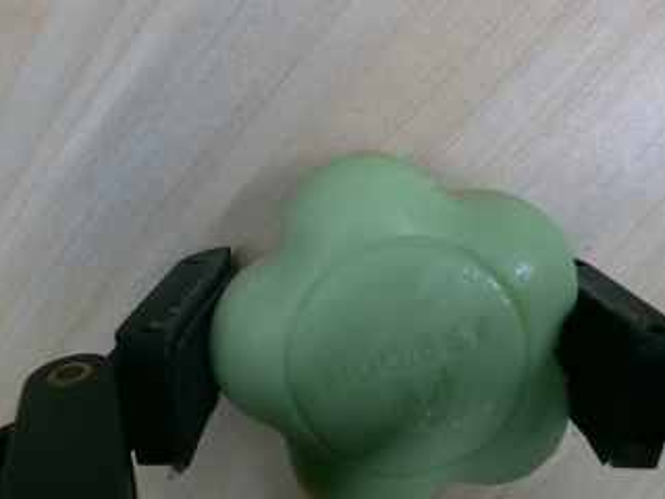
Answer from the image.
1. Hey, which is nearer the camera, the spot at pixel x=104, y=339 or the green flower-shaped soap located at x=397, y=333?
It looks like the green flower-shaped soap located at x=397, y=333 is nearer.
2. Length of the straight line joining the spot at pixel x=630, y=25 and the green flower-shaped soap located at x=397, y=333?
Best guess: 8.8cm.
3. Is the spot at pixel x=451, y=470 more remote from the camera than the spot at pixel x=639, y=119? (Y/N)
N
4. Determine the distance from the spot at pixel x=639, y=119 to the spot at pixel x=416, y=344.
Approximately 7.8cm.
5. Please verify whether the lens is less than 10cm from the spot at pixel x=609, y=439. (Y/N)
Y
6. As seen in the photo, which lies farther from the camera: the spot at pixel x=146, y=109 or the spot at pixel x=416, y=344?
I think the spot at pixel x=146, y=109.
7. In the actual world, the spot at pixel x=104, y=339 is how far from the spot at pixel x=146, y=109?
I get 5.6cm.
